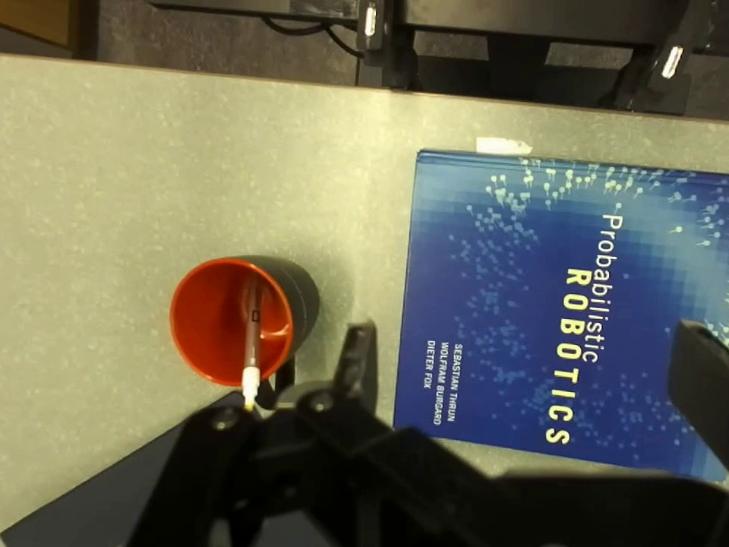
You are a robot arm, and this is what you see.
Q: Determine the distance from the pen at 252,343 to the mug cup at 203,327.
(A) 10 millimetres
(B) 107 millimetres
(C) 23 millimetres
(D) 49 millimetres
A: (D) 49 millimetres
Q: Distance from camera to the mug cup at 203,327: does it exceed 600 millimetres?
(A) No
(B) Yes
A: (A) No
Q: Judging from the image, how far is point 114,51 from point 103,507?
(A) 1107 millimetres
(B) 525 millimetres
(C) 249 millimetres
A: (A) 1107 millimetres
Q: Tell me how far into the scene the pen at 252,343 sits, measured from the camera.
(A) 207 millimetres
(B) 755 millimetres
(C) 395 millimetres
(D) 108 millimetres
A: (C) 395 millimetres
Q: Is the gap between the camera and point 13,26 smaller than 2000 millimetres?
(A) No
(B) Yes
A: (B) Yes
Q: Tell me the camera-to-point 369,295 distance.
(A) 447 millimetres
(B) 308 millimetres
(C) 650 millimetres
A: (A) 447 millimetres
